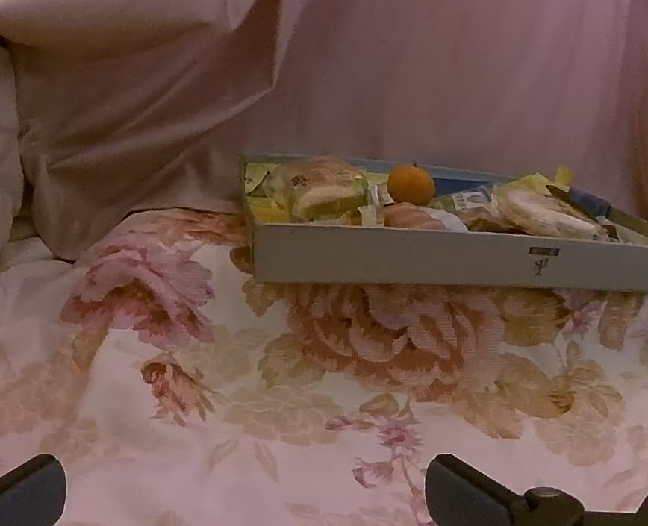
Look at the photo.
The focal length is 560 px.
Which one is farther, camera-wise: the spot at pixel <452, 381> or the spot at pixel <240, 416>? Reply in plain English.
The spot at pixel <452, 381> sits farther back.
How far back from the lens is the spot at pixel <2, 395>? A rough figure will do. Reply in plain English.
The camera is 28 cm from the spot at pixel <2, 395>.
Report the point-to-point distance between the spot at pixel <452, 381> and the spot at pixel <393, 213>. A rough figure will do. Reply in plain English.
It comes to 12 cm.
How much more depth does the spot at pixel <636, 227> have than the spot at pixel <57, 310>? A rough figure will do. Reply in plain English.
Around 10 cm deeper.
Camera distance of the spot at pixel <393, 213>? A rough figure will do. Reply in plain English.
Its depth is about 38 cm.
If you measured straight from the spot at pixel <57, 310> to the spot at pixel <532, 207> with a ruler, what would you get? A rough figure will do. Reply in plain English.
~34 cm
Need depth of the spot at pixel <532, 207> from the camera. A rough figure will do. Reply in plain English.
Approximately 37 cm.
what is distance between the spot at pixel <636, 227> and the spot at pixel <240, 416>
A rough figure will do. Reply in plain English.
Just about 39 cm.
